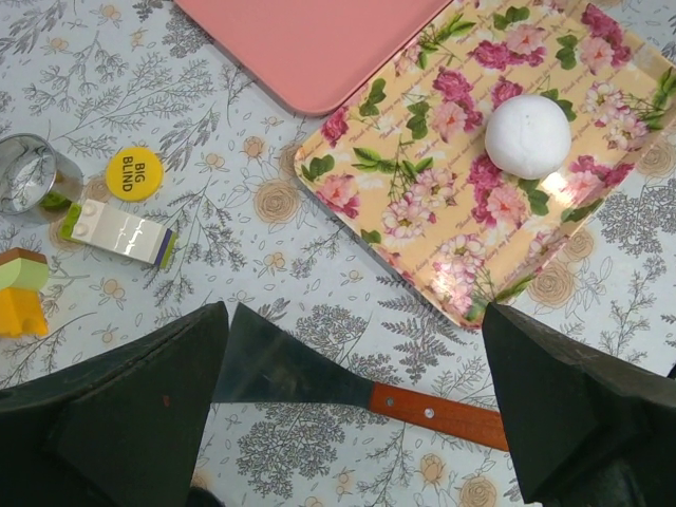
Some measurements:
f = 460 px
Q1. If a hand at the photo's centre retreats from the wooden handle, does it go left or right?
A1. Left

Q2. In an unaltered print of this photo, which half, right or left, should you tell a friend to check for the smooth white dough?
A2. Right

